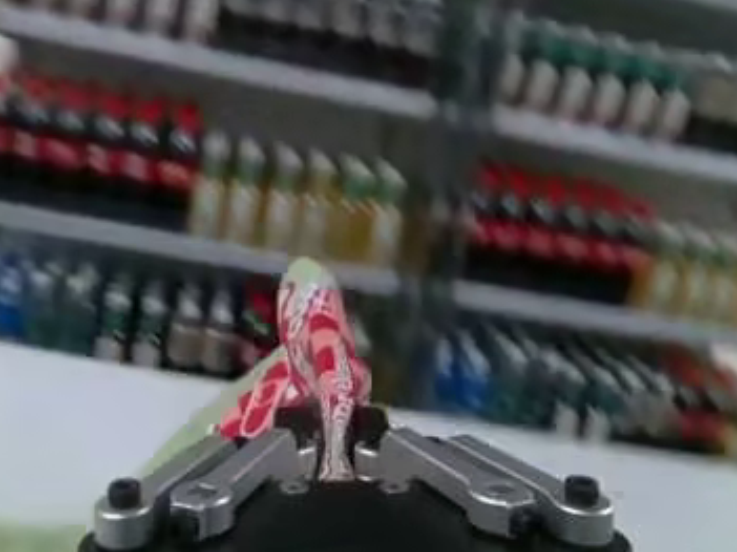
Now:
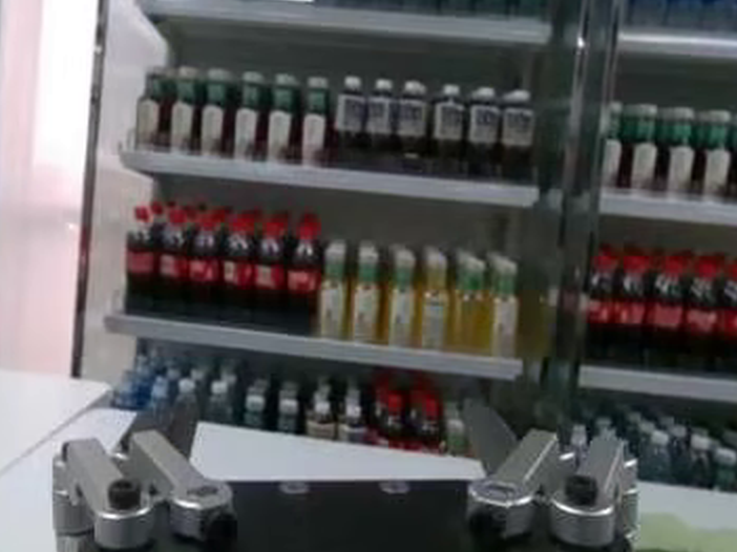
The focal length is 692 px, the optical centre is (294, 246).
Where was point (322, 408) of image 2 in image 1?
[190, 311]
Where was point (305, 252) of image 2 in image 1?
[183, 144]
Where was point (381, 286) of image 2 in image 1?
[262, 187]
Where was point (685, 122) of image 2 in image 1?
[583, 45]
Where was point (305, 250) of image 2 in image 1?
[183, 141]
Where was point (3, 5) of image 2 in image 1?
out of view
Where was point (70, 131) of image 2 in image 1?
out of view
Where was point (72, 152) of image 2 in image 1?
out of view
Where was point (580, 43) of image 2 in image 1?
out of view
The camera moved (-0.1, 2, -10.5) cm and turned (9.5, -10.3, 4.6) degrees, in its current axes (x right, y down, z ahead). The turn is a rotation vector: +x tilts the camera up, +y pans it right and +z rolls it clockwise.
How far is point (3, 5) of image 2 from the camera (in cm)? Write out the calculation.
In image 1: out of view, so can't triangulate
Depth ≈ 204.9 cm
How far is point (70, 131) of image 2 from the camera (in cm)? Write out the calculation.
In image 1: out of view, so can't triangulate
Depth ≈ 207.4 cm
